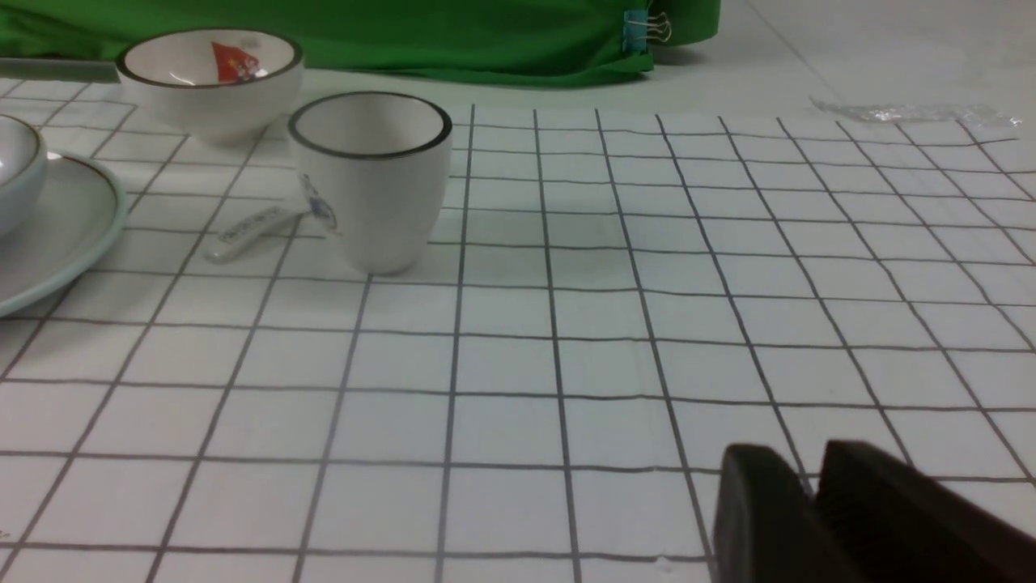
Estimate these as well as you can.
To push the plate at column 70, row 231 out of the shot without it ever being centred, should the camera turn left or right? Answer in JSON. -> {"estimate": "right"}
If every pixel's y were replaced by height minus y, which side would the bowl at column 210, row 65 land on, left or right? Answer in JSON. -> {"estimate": "left"}
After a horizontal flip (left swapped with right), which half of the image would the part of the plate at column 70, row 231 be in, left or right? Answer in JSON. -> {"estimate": "right"}
